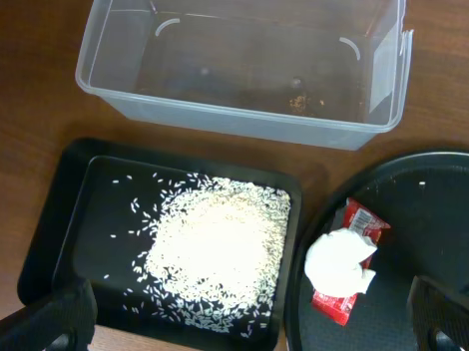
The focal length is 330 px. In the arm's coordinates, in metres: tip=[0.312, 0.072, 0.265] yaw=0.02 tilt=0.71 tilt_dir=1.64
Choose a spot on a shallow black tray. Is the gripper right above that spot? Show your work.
Shallow black tray: at (75, 250)
Spot straight below the gripper: (263, 272)
Error right in the picture: about -0.218 m
Error up in the picture: about 0.021 m
Picture right, in the arm's axes = (cos(yaw), sin(yaw)) = (cos(0.02), sin(0.02)) = (1.000, 0.020)
Picture up, in the arm's axes = (-sin(yaw), cos(yaw)) = (-0.020, 1.000)
Move = error right * picture right + error up * picture up = -0.218 * (1.000, 0.020) + 0.021 * (-0.020, 1.000) = (-0.218, 0.017) m
Target = tip + move = (0.312, 0.072) + (-0.218, 0.017) = (0.094, 0.089) m
Distance to move = sqrt((-0.218)^2 + 0.017^2) = 0.219 m
Lined up (within 0.02 m)? 0.219 >= 0.02, so no
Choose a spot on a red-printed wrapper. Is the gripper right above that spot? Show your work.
Red-printed wrapper: at (354, 218)
Spot straight below the gripper: (263, 272)
Error right in the picture: about 0.099 m
Error up in the picture: about 0.057 m
Picture right, in the arm's axes = (cos(yaw), sin(yaw)) = (cos(0.02), sin(0.02)) = (1.000, 0.020)
Picture up, in the arm's axes = (-sin(yaw), cos(yaw)) = (-0.020, 1.000)
Move = error right * picture right + error up * picture up = 0.099 * (1.000, 0.020) + 0.057 * (-0.020, 1.000) = (0.098, 0.059) m
Target = tip + move = (0.312, 0.072) + (0.098, 0.059) = (0.410, 0.131) m
Distance to move = sqrt(0.098^2 + 0.059^2) = 0.114 m
Lined up (within 0.02 m)? 0.114 >= 0.02, so no
